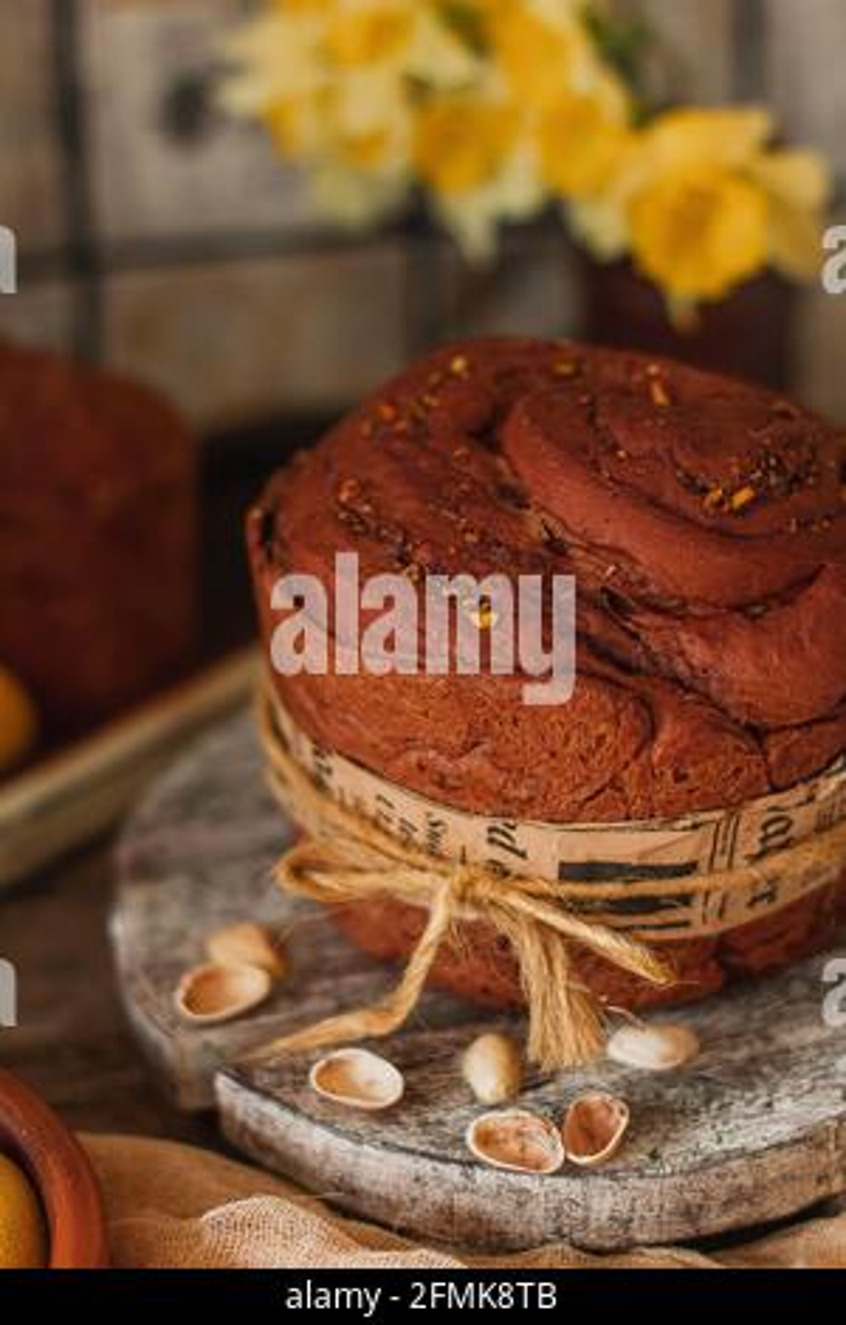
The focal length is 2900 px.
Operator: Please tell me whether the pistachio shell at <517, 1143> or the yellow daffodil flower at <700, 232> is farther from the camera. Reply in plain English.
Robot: Farther: the yellow daffodil flower
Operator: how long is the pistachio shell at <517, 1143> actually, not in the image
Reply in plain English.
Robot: Best guess, 2.1 cm.
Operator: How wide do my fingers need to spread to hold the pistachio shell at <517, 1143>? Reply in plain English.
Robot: roughly 1.4 cm
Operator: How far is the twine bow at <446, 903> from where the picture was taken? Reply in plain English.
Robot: About 64.5 cm.
